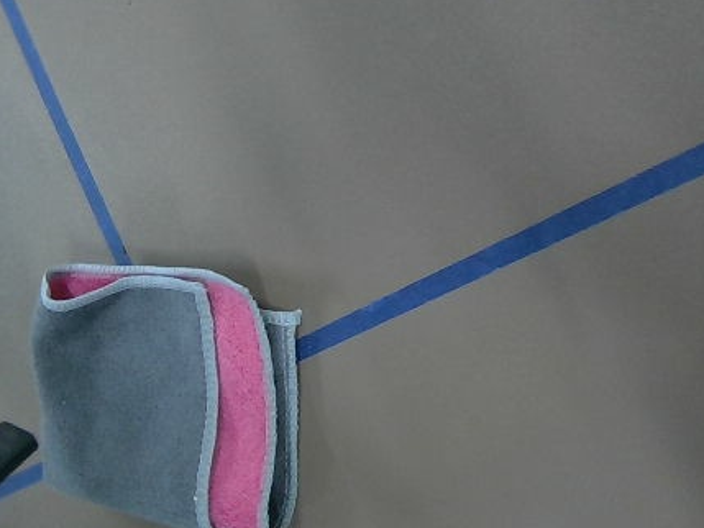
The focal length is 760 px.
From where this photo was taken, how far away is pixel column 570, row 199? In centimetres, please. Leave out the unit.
28.2
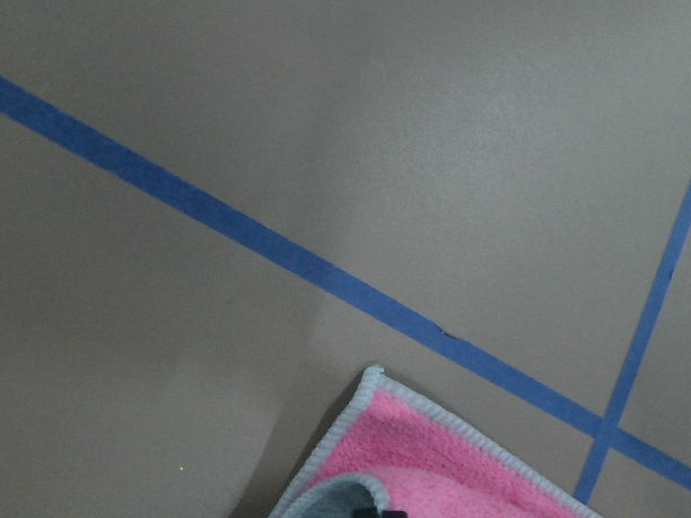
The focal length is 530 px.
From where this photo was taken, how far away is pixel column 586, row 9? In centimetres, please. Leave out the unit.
24.3
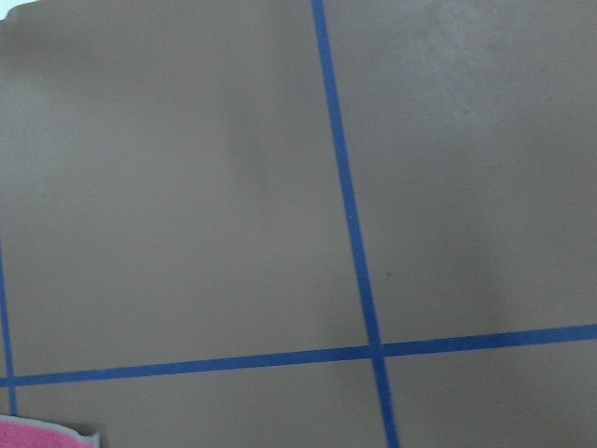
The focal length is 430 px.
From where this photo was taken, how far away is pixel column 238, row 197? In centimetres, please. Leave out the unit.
38.0
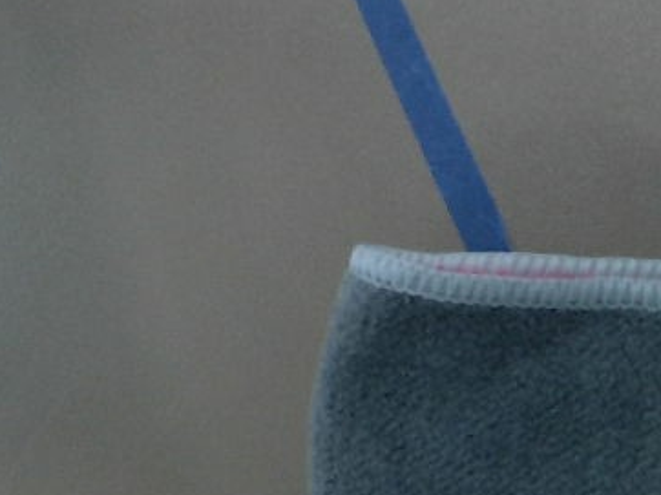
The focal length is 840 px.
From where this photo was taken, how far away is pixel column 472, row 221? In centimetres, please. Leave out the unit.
19.3
